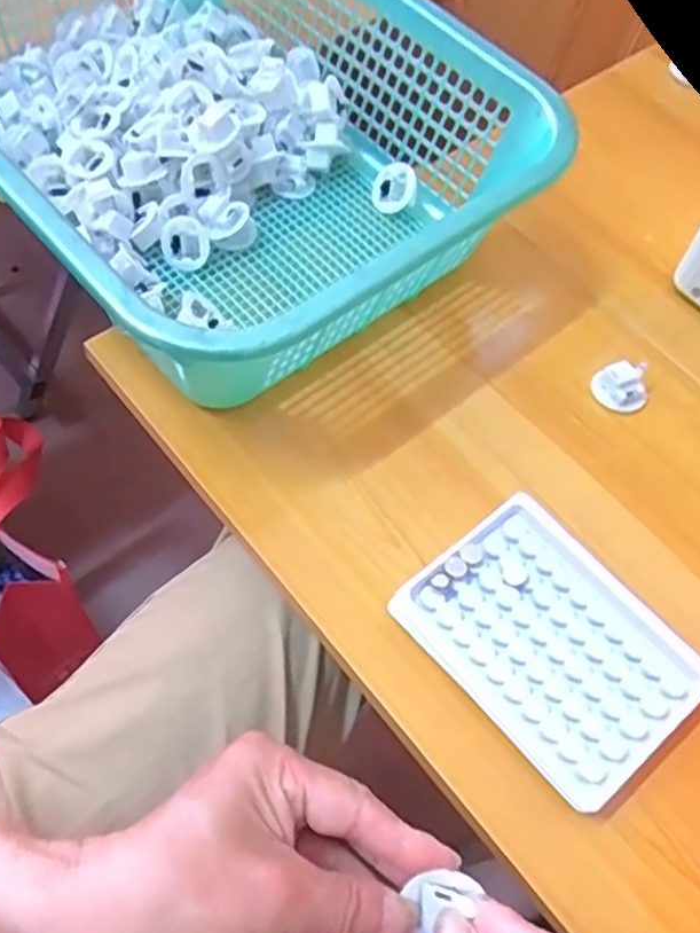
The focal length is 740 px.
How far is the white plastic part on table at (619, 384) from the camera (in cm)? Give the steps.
Edge pixels: (589, 387), (647, 387)
True span: about 3.6 cm
Span in pixels = 647 - 589 = 58 px
Distance = focal length * true span / span in pixels = 740 * 3.6 / 58 = 45.9 cm
